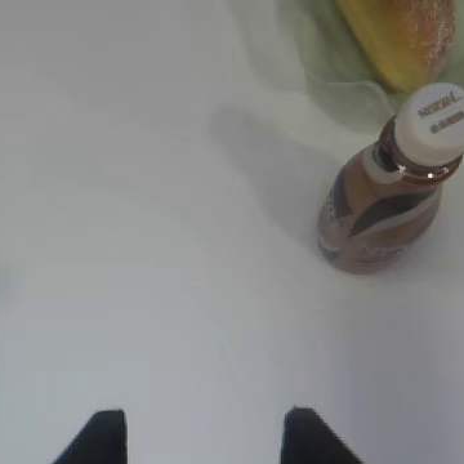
How far would my fingertips travel in a straight line to get to the bottle located at [380, 206]? Round it. Reply in plain English. -> The gap between the jaw tips and the bottle located at [380, 206] is about 0.23m.
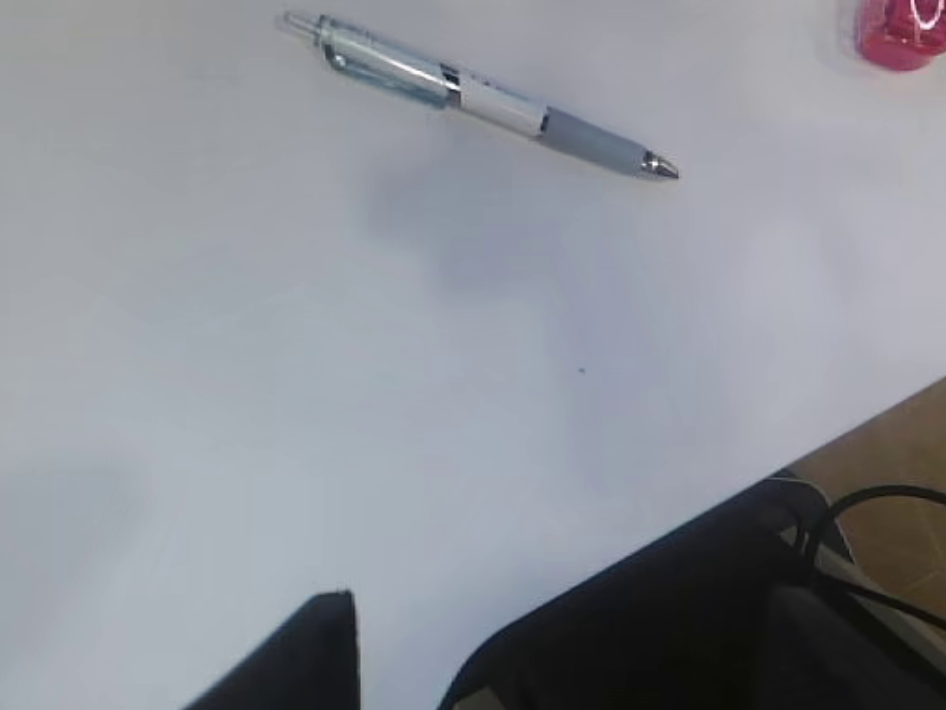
How far would my fingertips travel in a straight line to get to the pen located at [367, 56]? Round it. Reply in plain English. -> The gap between the jaw tips and the pen located at [367, 56] is about 0.26m.
